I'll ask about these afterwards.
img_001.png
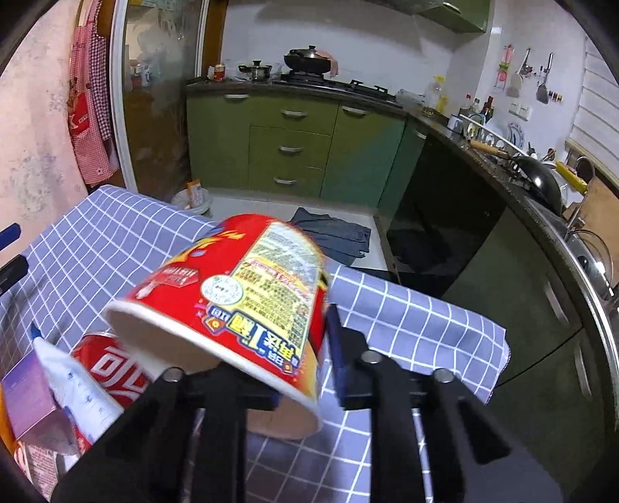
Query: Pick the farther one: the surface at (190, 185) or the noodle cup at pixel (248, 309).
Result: Out of the surface at (190, 185) and the noodle cup at pixel (248, 309), the one further from the camera is the surface at (190, 185).
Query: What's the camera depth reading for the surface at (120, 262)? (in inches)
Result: From where the picture was taken, the surface at (120, 262) is about 8.7 inches away.
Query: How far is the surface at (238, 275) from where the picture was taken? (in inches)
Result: The camera is separated from the surface at (238, 275) by 3.8 inches.
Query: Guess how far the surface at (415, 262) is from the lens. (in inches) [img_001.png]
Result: Seen from the camera, the surface at (415, 262) lies at a depth of 39.4 inches.
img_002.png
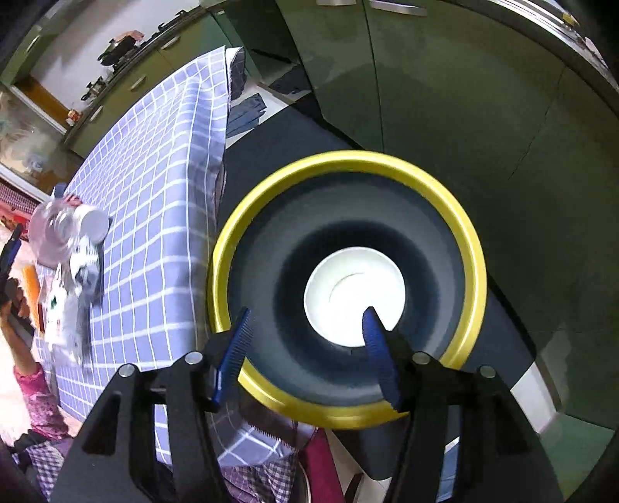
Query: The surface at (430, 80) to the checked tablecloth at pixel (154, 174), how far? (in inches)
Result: The checked tablecloth at pixel (154, 174) lies at a distance from the surface at (430, 80) of about 20.4 inches.
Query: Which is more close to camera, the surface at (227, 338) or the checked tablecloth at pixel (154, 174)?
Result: Looking at the surface at (227, 338) and the checked tablecloth at pixel (154, 174), what sits nearer the lens is the surface at (227, 338).
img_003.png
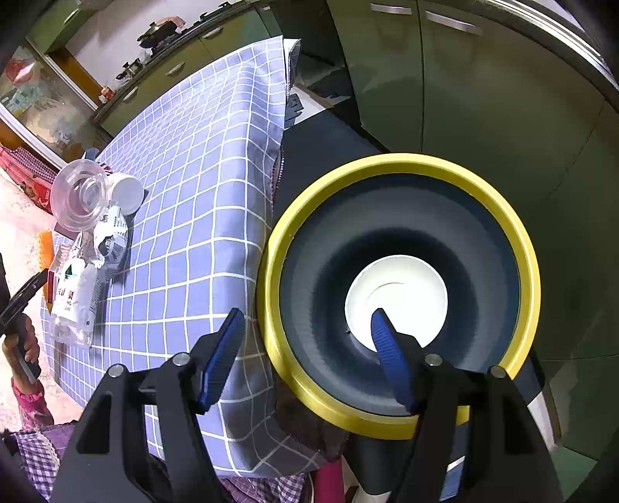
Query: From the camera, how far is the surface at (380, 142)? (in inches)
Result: The surface at (380, 142) appears at a camera distance of 36.2 inches.
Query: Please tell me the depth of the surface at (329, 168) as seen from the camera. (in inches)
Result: The depth at the surface at (329, 168) is 40.7 inches.
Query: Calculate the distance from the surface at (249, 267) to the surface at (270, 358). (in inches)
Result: In the real scene, the surface at (249, 267) and the surface at (270, 358) are separated by 2.7 inches, point to point.
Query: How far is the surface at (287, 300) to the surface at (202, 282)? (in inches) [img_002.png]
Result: As the crow flies, the surface at (287, 300) to the surface at (202, 282) is 3.6 inches.
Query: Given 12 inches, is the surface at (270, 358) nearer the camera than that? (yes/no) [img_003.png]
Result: yes
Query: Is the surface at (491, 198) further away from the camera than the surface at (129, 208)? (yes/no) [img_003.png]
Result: no
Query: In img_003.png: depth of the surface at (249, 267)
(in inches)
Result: Relative to the camera, the surface at (249, 267) sits at a depth of 6.6 inches.
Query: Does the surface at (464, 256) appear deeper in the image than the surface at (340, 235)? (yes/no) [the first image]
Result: no
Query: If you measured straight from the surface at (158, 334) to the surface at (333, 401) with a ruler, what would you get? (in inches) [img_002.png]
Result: Taking depth into account, the surface at (158, 334) and the surface at (333, 401) are 5.8 inches apart.
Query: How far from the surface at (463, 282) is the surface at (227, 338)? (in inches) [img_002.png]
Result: Going straight from the surface at (227, 338) to the surface at (463, 282) covers 6.9 inches.
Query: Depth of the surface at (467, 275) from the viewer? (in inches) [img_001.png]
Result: The depth at the surface at (467, 275) is 25.0 inches.
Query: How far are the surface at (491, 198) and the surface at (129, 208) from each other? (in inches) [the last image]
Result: The surface at (491, 198) and the surface at (129, 208) are 14.4 inches apart.
